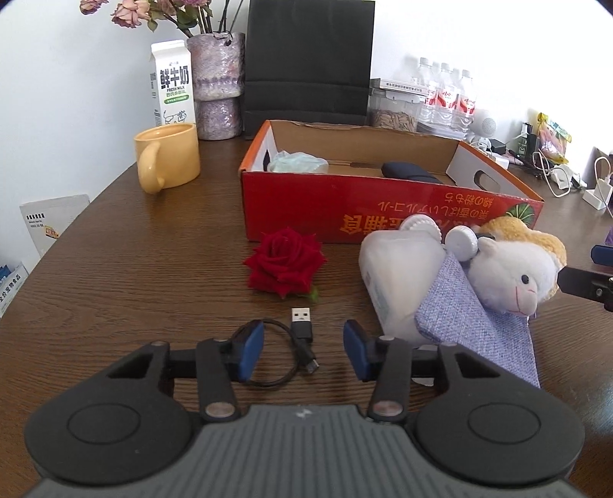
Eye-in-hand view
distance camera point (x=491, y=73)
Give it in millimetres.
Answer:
551 millimeters
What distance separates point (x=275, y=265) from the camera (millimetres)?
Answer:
199 millimeters
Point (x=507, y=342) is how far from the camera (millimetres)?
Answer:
146 millimeters
